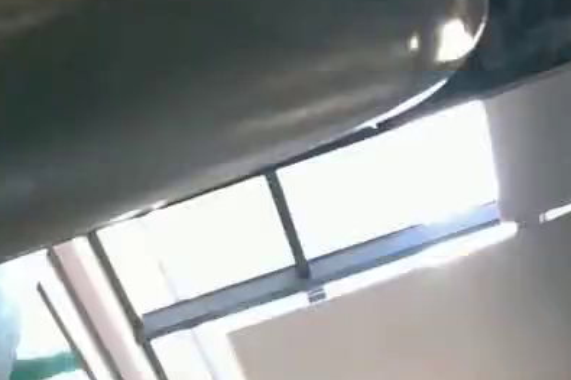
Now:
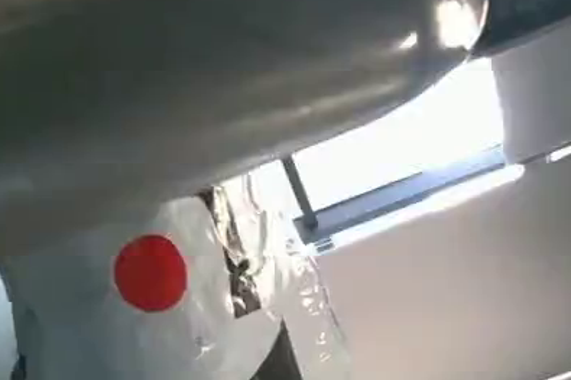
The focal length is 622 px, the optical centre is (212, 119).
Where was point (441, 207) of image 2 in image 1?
[435, 261]
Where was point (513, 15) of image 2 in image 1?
[482, 72]
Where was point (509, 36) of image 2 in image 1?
[478, 90]
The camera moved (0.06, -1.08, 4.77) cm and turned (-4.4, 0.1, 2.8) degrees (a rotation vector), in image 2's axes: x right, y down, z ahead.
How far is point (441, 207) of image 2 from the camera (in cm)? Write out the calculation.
In image 1: (435, 261)
Lens distortion: small
With the camera's turn undone = (435, 261) rotated by (4.4, -0.1, -2.8) degrees = (436, 201)
Parallax in y = 201 - 207 = -6 px, too small to triangulate
Estimated depth ≈ 218.4 cm
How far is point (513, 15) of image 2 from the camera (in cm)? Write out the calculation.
In image 1: (482, 72)
Lens distortion: small
With the camera's turn undone = (482, 72) rotated by (4.4, -0.1, -2.8) degrees = (479, 10)
Parallax in x = 479 - 513 = -34 px
Pixels from centre = 479 - 212 = 267 px
Depth = (focal length × move right - pixels from centre × move ahead) / parallax = (622 × 0.06 - 267 × 4.77) / (-34) = (37.32 - 1273.59) / (-34) = -1236.27 / (-34) = 36.4 cm
